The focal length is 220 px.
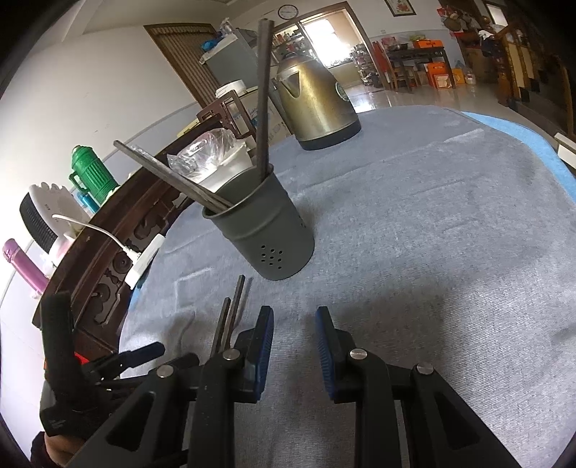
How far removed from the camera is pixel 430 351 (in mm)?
120

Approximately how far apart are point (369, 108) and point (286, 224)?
10.589ft

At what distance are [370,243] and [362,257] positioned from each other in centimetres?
1.9

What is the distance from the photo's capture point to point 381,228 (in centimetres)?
21.7

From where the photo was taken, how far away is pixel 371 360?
0.231 feet

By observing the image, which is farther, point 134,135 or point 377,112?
point 134,135

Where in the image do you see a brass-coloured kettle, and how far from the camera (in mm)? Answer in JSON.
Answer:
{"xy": [317, 104], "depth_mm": 369}

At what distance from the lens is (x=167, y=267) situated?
16.08 inches

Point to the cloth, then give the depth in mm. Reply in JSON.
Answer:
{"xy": [432, 234], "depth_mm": 180}

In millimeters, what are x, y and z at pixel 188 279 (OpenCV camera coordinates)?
(-169, 42, 332)

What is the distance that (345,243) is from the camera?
22.7cm

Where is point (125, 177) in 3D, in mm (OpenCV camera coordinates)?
(-1250, -577, 1239)

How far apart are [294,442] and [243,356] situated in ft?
0.36

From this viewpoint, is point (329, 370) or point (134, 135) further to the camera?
point (134, 135)

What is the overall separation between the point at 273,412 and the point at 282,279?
0.14 metres

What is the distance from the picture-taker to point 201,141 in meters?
0.40

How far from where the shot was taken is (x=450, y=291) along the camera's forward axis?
13.8 centimetres

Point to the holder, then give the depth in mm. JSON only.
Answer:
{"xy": [266, 230], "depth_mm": 193}

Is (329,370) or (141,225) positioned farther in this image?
(141,225)

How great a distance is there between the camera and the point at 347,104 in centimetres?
38.3
